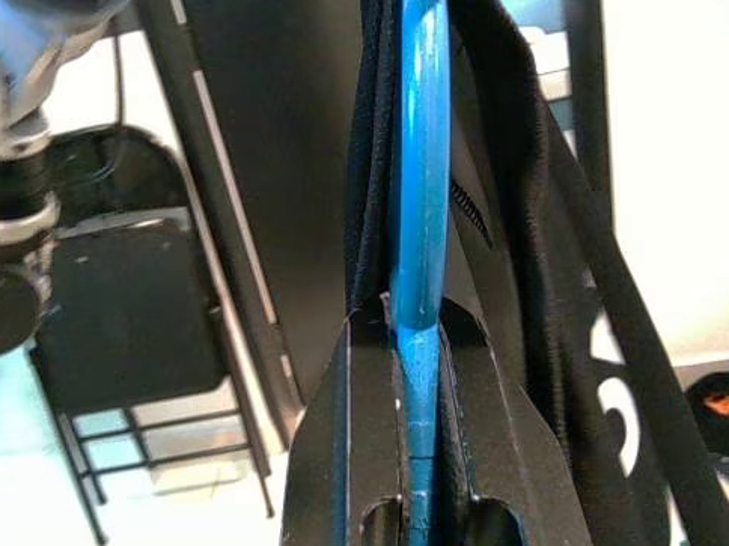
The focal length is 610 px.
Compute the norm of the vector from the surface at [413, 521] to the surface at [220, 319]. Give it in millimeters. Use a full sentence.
Measured in 3D, the distance from the surface at [413, 521] to the surface at [220, 319] is 1078 millimetres.
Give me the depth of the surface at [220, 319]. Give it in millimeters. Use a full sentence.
In this image, the depth of the surface at [220, 319] is roughly 1114 millimetres.
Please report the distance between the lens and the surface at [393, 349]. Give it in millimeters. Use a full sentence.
The surface at [393, 349] appears at a camera distance of 82 millimetres.
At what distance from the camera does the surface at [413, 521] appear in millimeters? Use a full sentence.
Seen from the camera, the surface at [413, 521] lies at a depth of 73 millimetres.
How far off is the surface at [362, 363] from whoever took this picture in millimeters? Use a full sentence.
The surface at [362, 363] appears at a camera distance of 79 millimetres.
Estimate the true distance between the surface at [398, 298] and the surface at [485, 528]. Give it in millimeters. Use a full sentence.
The vector from the surface at [398, 298] to the surface at [485, 528] has a length of 31 millimetres.
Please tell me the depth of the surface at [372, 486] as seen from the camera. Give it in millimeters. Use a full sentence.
Judging by eye, the surface at [372, 486] is 65 millimetres from the camera.
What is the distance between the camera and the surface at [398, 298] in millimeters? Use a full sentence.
The surface at [398, 298] appears at a camera distance of 84 millimetres.
